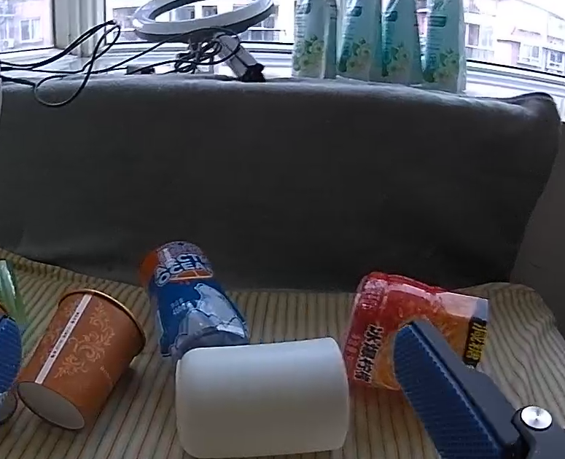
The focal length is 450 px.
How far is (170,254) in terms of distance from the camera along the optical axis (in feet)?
1.208

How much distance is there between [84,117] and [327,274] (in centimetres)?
30.7

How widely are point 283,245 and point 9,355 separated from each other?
1.271 ft

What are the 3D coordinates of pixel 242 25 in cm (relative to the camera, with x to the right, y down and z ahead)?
(-5.3, -30.9, 63.1)

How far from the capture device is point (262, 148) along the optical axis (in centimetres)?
43.8

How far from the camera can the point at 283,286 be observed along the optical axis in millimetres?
492

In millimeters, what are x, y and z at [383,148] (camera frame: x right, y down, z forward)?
(102, -79, 436)

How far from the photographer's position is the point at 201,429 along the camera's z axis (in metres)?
0.228

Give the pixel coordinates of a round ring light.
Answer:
(203, 9)

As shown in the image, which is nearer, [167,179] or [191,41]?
[167,179]

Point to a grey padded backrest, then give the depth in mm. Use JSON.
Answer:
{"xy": [224, 170], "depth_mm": 444}

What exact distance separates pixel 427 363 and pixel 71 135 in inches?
17.08

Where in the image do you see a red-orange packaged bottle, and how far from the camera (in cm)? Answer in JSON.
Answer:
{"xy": [380, 318], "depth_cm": 28.9}

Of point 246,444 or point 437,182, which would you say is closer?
point 246,444

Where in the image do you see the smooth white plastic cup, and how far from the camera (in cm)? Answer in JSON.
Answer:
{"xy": [261, 397], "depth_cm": 23.4}

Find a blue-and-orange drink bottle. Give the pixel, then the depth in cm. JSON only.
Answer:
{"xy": [195, 301], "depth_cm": 30.7}

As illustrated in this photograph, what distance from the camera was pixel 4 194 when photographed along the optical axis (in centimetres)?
44.9

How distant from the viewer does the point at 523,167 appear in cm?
43.2

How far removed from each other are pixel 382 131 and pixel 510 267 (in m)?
0.231

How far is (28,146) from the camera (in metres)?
0.428

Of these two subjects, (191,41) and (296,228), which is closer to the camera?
(296,228)

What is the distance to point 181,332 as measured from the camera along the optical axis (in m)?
0.291
